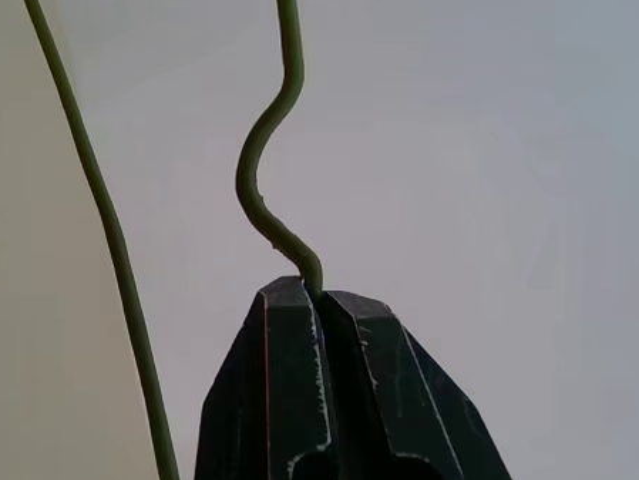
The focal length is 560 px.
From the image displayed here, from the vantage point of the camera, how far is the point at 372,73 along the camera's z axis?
58.4cm

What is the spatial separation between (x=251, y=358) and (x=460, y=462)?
27mm

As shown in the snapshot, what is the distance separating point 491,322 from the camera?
0.550 meters

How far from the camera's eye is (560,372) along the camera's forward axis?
0.545m

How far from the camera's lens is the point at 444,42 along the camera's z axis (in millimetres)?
594

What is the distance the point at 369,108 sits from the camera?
578mm

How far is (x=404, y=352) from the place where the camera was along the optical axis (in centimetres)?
7.2

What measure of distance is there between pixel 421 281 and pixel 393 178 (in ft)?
0.344

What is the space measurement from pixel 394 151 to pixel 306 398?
1.726ft

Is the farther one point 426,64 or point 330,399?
point 426,64

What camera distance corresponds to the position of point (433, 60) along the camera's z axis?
1.936ft

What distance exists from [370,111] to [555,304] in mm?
260

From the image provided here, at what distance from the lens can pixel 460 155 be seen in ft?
1.888

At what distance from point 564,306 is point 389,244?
177 millimetres

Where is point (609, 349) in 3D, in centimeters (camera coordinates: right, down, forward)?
(27.5, 10.5, 55.0)

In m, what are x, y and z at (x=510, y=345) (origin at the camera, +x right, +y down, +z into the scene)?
(0.181, 0.101, 0.547)

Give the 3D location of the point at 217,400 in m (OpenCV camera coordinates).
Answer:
(-0.012, 0.019, 0.066)

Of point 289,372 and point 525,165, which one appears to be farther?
point 525,165

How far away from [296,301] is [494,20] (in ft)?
1.961

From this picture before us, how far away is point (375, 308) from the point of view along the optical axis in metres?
0.080
